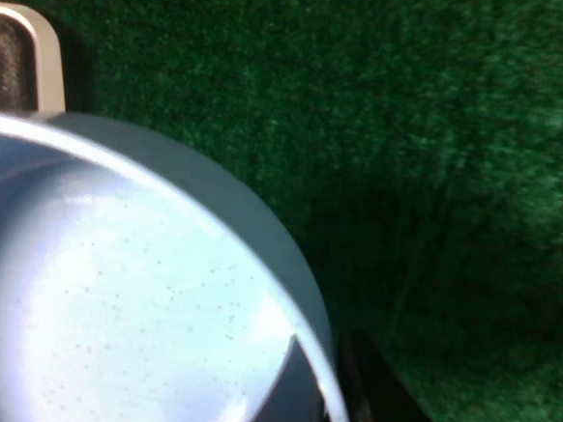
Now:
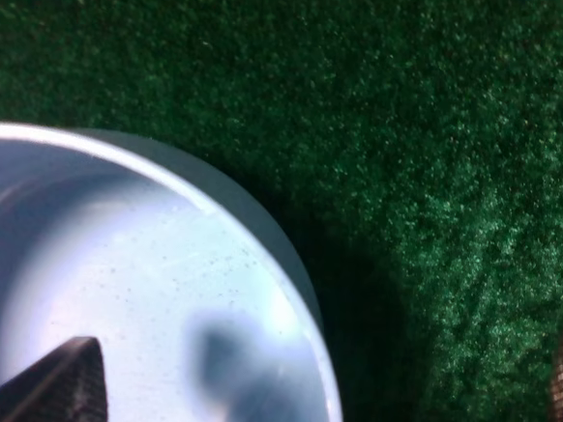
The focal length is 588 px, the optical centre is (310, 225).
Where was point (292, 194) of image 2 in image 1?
[330, 138]
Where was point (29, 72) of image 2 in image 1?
[179, 75]
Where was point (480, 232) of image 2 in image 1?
[442, 155]
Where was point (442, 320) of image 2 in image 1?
[421, 208]
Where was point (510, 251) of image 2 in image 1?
[460, 165]
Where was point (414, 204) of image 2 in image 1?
[402, 140]
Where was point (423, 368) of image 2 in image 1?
[411, 237]
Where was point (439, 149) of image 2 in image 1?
[416, 107]
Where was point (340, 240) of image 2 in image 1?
[360, 164]
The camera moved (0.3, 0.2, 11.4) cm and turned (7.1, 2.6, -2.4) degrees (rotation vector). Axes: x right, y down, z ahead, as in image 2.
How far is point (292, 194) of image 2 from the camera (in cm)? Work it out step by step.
Match in image 1: (330, 138)
Lens distortion: small
Corrected for the turn = (330, 138) rotated by (-7.1, -2.6, 2.4) degrees = (305, 212)
Shift in y = 212 − 194 = 18 px
Pixels from centre = 212 − 225 = -13 px
Depth = (focal length × move down − pixels from centre × move ahead) / shift = (588 × 0.2 − (-13) × 11.4) / 18 = (117.6 − (-148.2)) / 18 = 265.8 / 18 = 14.8 cm
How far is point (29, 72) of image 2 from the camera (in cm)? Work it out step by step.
Match in image 1: (179, 75)
Lens distortion: small
Corrected for the turn = (179, 75) rotated by (-7.1, -2.6, 2.4) degrees = (159, 144)
Shift in x = 159 − 29 = 130 px
Pixels from centre = 159 − 310 = -151 px
Depth = (focal length × move right − pixels from centre × move ahead) / shift = (588 × 0.3 − (-151) × 11.4) / 130 = (176.4 − (-1721.4)) / 130 = 1897.8 / 130 = 14.6 cm
